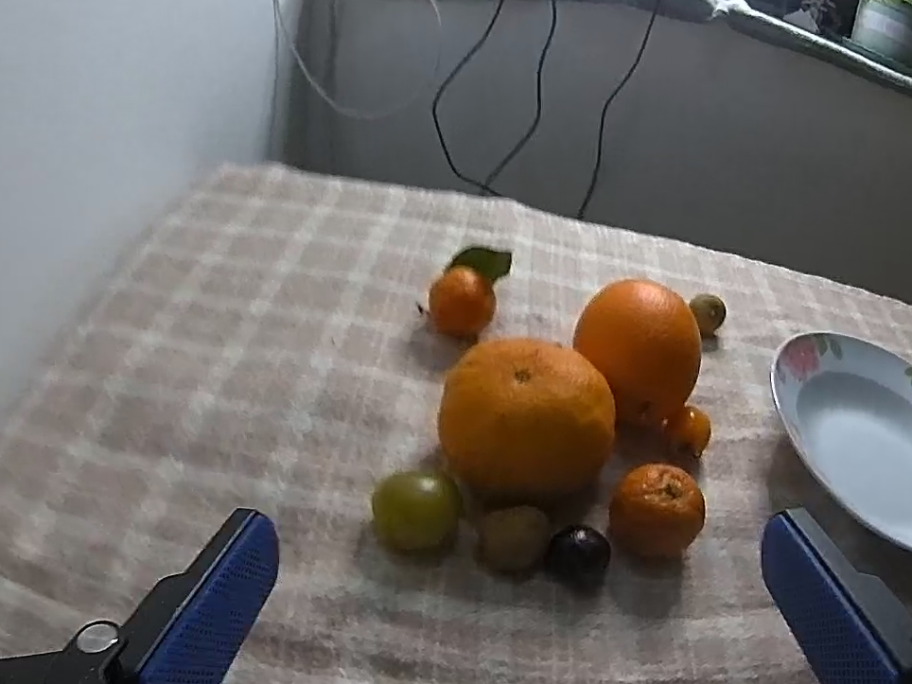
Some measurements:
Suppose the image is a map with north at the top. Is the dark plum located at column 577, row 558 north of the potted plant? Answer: no
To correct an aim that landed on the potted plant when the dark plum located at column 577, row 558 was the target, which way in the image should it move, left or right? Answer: left
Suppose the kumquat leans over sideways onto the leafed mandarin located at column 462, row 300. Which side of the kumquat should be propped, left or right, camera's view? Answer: left
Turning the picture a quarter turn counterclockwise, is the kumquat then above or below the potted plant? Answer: below
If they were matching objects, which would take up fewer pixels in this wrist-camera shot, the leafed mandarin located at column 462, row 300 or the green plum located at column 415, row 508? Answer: the leafed mandarin
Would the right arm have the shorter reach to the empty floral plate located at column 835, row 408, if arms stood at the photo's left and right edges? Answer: yes
